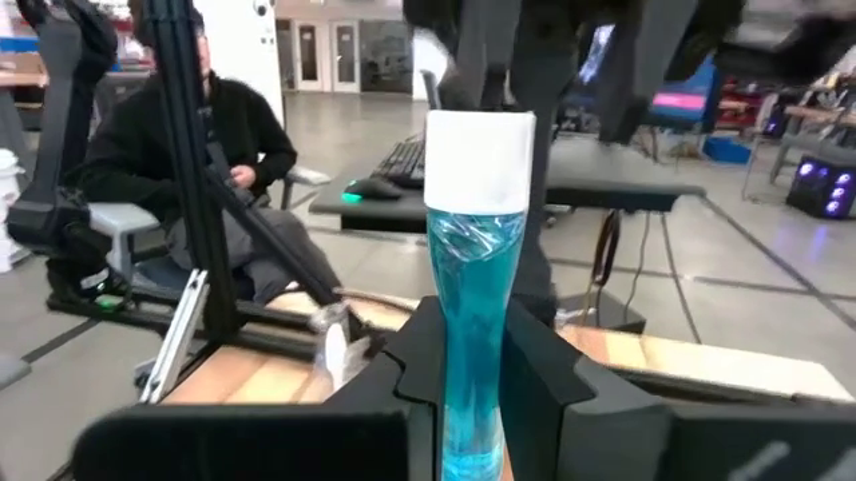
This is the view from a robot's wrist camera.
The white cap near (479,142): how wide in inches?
0.8 in.

